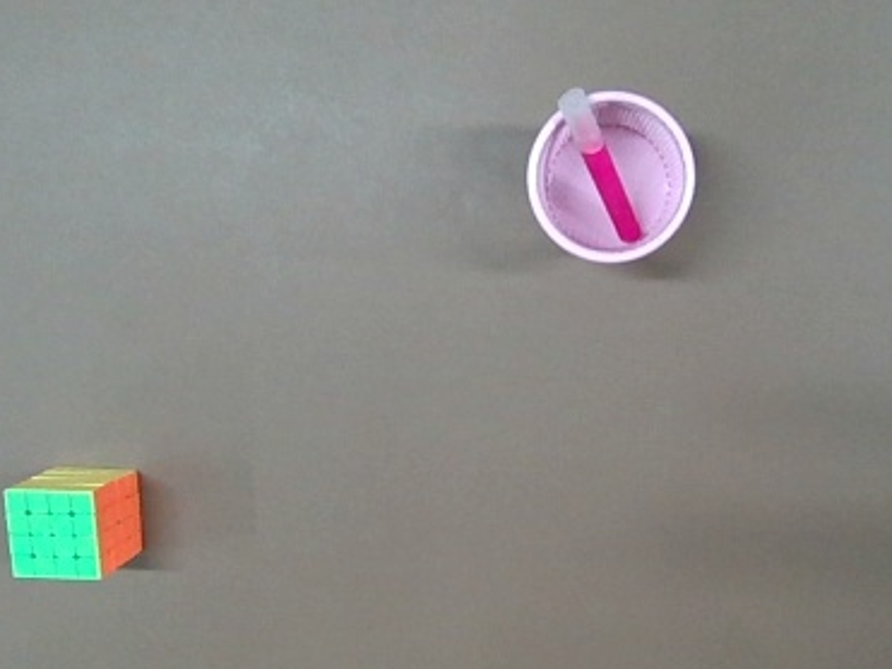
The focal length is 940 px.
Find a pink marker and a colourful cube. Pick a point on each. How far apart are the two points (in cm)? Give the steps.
Pink marker: at (578, 111), depth ≈ 48.4 cm
Colourful cube: at (75, 516), depth ≈ 59.4 cm
Offset in the image plane ≈ 38.8 cm
Depth offset = 59.4 - 48.4 = 11.0 cm
Distance = sqrt(offset in the image plane^2 + depth offset^2) = sqrt(38.8^2 + 11.0^2) = 40.3 cm
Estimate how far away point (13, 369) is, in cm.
63.5
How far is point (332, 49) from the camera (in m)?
0.586
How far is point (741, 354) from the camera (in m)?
0.614
